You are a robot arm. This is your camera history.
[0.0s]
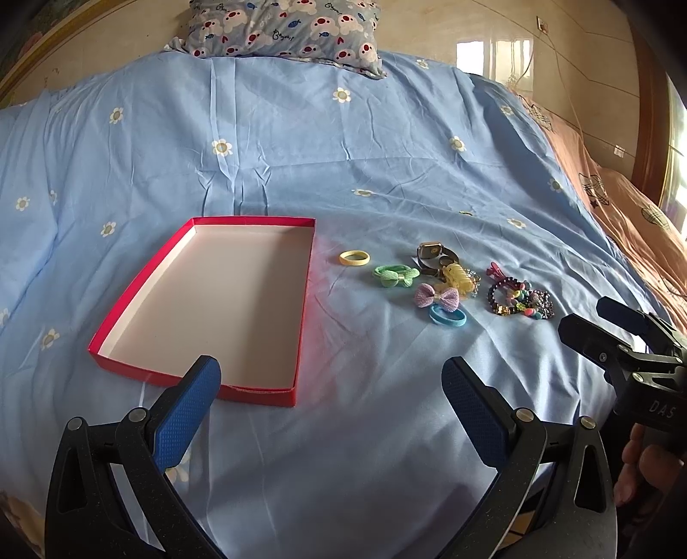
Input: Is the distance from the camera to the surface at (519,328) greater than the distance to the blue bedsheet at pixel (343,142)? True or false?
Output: false
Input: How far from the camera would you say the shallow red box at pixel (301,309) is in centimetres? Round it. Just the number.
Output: 27
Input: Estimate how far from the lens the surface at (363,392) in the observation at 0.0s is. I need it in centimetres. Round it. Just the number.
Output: 19
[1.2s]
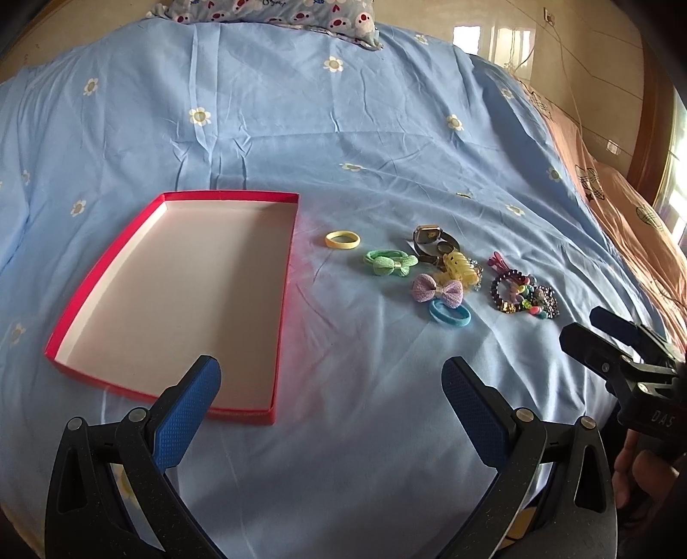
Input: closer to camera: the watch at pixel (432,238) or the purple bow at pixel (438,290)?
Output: purple bow
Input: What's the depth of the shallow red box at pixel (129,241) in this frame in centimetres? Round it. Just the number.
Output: 25
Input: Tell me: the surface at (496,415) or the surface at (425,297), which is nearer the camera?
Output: surface at (496,415)
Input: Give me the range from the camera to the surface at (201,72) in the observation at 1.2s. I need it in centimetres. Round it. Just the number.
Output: 37
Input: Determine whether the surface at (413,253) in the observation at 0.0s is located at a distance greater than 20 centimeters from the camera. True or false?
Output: true
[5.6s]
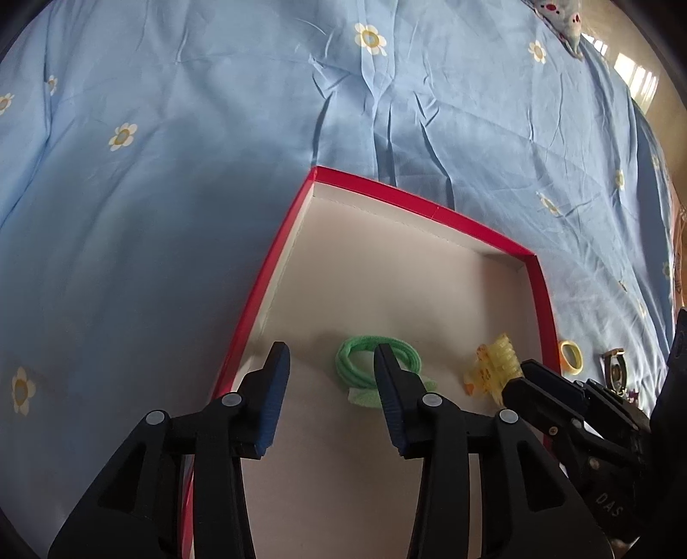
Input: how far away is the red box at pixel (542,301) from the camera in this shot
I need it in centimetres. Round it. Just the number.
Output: 17
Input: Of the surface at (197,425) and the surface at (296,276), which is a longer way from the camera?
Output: surface at (296,276)
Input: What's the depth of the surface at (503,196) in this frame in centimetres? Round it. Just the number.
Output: 25
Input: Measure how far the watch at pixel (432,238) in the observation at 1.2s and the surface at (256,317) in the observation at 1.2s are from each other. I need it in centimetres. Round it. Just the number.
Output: 23
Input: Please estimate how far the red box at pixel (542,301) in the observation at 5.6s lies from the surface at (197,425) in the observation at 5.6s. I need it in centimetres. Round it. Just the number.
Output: 24
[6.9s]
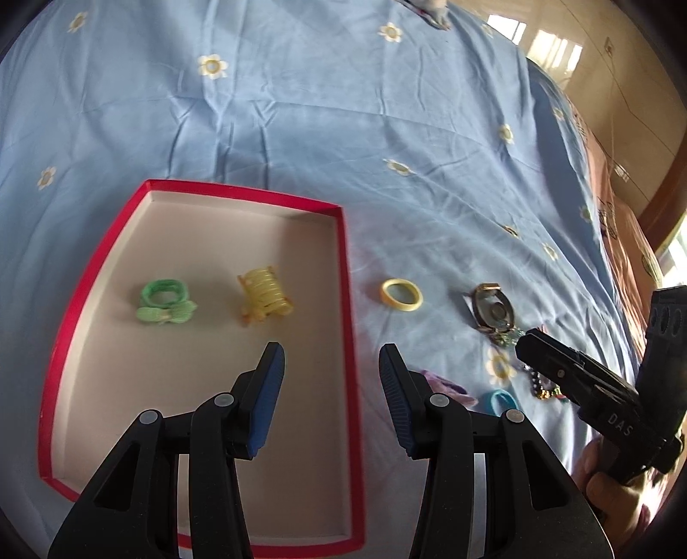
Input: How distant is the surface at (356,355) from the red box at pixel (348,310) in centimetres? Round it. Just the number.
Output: 4
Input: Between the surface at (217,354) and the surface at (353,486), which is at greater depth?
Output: surface at (217,354)
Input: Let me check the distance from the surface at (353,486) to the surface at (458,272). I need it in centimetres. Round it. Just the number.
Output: 24
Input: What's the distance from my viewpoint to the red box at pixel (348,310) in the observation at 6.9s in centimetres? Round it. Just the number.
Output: 19
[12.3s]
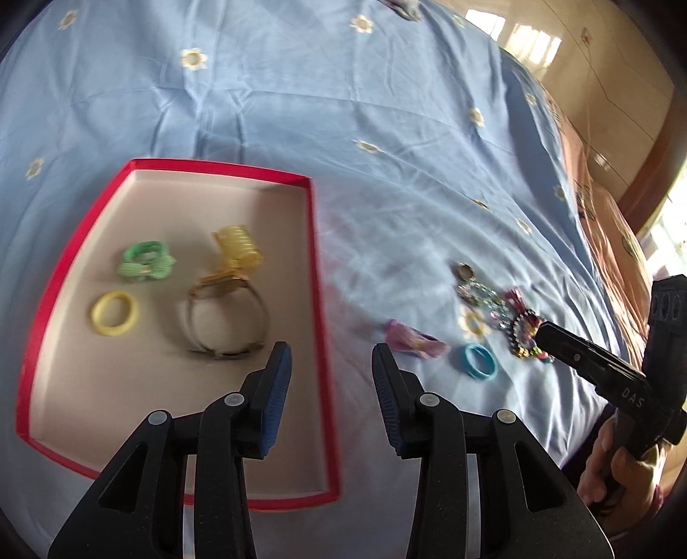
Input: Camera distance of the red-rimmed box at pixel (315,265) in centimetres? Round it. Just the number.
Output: 20
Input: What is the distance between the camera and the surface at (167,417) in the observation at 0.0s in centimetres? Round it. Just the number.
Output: 6
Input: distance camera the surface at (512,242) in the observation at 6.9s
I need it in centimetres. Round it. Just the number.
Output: 32
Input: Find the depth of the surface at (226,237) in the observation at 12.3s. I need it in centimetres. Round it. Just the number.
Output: 19
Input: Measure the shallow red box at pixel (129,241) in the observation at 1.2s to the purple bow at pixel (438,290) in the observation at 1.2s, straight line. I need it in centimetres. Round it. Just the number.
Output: 35
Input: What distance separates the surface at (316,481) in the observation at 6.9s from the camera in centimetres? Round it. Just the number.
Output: 13
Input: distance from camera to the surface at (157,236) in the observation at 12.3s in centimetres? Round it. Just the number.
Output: 20
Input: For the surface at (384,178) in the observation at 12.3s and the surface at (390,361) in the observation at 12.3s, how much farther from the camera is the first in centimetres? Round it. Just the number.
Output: 23
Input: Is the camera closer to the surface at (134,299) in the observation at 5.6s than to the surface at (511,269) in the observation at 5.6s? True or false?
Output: true
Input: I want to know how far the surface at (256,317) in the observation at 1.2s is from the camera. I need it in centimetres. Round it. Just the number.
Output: 21
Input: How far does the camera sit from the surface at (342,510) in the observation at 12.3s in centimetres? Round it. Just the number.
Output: 12
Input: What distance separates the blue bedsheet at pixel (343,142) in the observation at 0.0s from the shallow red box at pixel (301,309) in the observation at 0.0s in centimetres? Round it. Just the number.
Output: 46
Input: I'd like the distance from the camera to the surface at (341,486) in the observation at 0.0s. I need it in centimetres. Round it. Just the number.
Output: 13
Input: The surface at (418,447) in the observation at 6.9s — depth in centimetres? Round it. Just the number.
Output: 6
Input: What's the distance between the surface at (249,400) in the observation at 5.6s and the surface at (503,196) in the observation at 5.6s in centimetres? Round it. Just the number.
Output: 31
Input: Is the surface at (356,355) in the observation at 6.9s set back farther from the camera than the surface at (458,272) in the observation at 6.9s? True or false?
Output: false
